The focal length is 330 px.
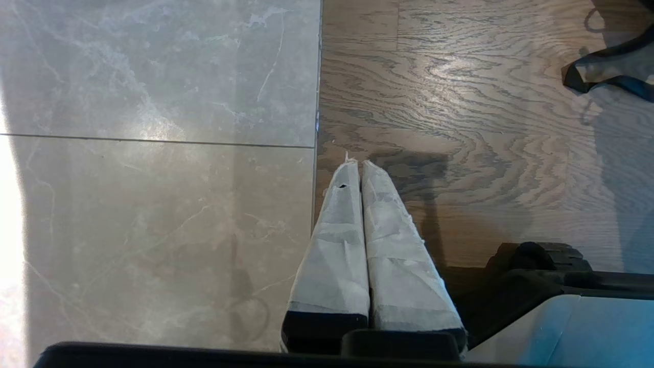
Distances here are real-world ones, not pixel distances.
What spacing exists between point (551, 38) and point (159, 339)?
0.87 metres

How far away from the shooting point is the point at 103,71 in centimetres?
55.8

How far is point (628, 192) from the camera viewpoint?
0.57 meters

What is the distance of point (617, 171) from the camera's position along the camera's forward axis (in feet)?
1.85

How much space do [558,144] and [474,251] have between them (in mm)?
230

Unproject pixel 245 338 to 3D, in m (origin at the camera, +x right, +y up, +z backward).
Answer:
(-0.163, -0.277, -0.598)

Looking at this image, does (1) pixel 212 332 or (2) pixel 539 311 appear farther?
(1) pixel 212 332

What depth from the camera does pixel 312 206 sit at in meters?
0.57

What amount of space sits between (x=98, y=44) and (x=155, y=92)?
0.420 feet

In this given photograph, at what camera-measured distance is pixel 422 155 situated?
56.5cm

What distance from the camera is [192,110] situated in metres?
0.56

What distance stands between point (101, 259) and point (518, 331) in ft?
2.22

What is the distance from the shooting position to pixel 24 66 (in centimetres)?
56.2

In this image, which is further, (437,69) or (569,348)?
(437,69)

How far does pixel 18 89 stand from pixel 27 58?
0.188ft

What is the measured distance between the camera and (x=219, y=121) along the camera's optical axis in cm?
56.1

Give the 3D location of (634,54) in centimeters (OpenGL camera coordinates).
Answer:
(49.6, 22.1, -54.5)

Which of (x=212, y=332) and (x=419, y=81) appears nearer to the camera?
(x=419, y=81)

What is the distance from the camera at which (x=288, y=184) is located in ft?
1.87

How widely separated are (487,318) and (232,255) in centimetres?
41.3

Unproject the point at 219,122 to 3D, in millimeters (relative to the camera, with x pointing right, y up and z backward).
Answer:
(-197, 112, -561)
